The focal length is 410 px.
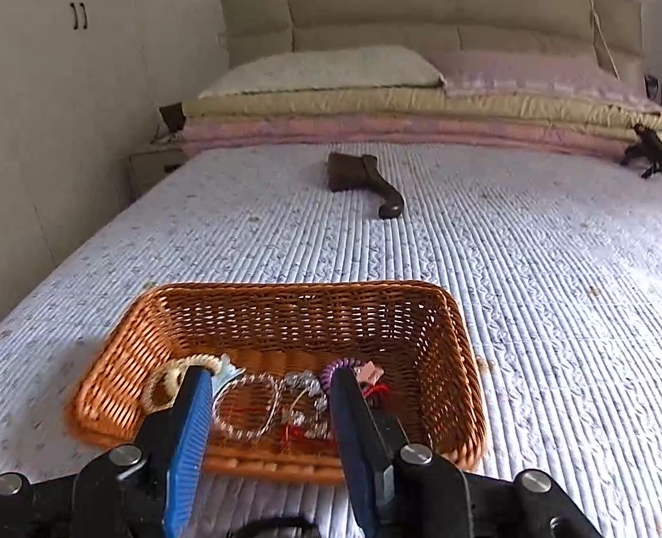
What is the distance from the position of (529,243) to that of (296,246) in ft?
1.13

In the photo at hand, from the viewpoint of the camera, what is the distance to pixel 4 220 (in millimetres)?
996

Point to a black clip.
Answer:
[647, 151]

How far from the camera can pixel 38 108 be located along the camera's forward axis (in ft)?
3.56

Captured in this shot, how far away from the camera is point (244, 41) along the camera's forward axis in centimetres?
148.1

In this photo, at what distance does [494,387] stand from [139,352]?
1.038 feet

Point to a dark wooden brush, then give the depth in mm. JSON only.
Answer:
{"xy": [364, 181], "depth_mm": 754}

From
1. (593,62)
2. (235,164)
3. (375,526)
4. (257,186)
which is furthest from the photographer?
(593,62)

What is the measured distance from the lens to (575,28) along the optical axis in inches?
50.01

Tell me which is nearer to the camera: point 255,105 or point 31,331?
point 31,331

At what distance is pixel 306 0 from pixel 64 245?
53.22 inches

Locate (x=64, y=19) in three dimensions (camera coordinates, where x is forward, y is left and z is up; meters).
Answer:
(1.114, 0.992, 0.995)

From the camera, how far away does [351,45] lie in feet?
4.69

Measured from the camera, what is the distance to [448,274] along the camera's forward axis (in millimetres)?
489

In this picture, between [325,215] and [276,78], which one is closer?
[325,215]

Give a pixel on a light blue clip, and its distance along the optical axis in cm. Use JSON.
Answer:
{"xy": [226, 368], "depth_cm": 31.5}

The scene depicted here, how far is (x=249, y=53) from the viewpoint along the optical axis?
149.8 cm

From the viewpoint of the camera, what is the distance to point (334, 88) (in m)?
1.05

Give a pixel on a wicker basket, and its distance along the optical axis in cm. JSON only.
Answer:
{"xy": [447, 357], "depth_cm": 29.6}

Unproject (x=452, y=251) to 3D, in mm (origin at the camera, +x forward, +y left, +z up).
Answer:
(537, -166, 23)

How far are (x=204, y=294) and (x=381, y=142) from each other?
2.667 feet
